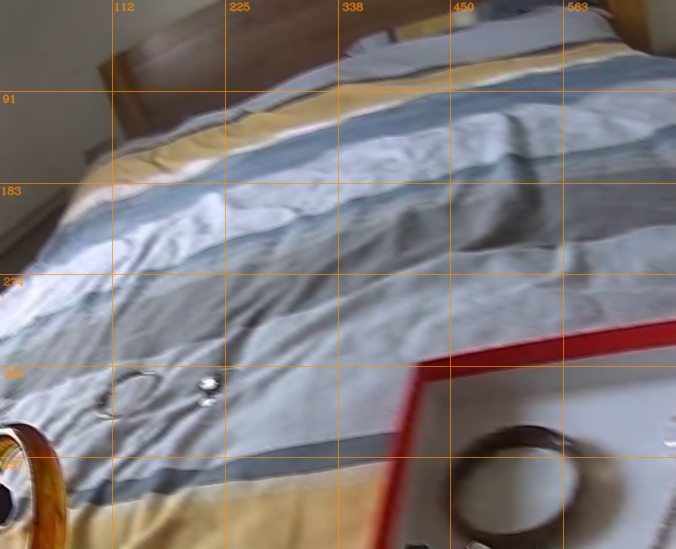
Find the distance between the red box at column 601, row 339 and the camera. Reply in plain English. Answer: Approximately 289 millimetres.
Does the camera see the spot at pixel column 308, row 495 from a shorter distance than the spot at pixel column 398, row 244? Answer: yes
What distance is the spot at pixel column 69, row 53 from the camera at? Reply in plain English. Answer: 2057 millimetres from the camera.
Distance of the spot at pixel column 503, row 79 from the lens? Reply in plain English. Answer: It's roughly 1246 millimetres from the lens.
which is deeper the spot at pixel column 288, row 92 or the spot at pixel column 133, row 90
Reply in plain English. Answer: The spot at pixel column 133, row 90 is deeper.
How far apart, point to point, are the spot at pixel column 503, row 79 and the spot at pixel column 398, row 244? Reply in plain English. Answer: approx 860 millimetres
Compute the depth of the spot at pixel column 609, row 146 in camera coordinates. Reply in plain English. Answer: That's 639 millimetres.
